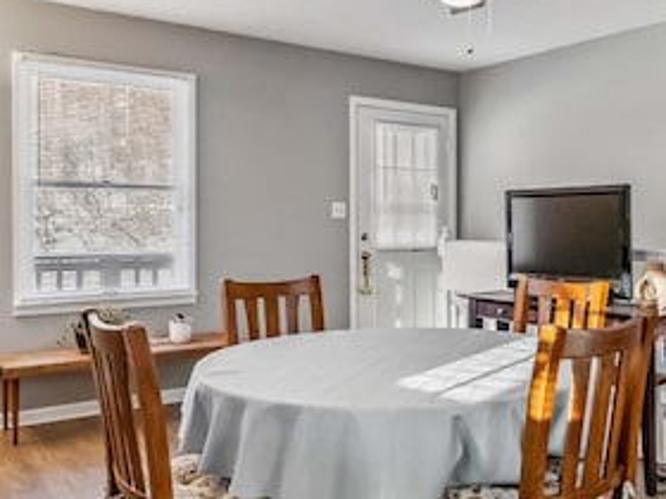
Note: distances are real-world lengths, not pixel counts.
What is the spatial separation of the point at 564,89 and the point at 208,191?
8.57 ft

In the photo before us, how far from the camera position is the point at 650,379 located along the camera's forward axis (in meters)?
3.01

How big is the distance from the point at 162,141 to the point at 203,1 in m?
0.96

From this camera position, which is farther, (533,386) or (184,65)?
(184,65)

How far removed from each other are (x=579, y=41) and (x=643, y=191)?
1.18m

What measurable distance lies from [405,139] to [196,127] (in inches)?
68.5

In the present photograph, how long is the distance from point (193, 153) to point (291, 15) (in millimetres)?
1093

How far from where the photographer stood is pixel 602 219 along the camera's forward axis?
3586 mm

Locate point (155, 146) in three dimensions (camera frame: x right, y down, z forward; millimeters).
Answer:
(-1099, -654, 4849)

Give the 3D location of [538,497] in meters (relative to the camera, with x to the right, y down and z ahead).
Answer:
(0.47, 0.57, 1.62)

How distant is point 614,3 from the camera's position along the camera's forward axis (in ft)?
13.6

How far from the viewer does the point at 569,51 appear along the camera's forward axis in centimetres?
513

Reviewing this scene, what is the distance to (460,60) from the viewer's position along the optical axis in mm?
5718

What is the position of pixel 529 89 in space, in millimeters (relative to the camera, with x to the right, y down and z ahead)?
(1507, -1221, 5480)

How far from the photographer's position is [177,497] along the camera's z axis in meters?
1.87

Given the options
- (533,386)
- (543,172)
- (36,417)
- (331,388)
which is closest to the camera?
(533,386)

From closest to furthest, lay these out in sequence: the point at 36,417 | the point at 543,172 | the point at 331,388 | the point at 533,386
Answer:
1. the point at 533,386
2. the point at 331,388
3. the point at 36,417
4. the point at 543,172

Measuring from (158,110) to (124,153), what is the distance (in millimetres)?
355

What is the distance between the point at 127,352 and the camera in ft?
5.59

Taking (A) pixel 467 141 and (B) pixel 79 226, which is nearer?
(B) pixel 79 226

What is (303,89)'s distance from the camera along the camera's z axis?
17.6ft

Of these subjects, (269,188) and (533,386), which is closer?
(533,386)

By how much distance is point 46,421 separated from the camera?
4.51 meters
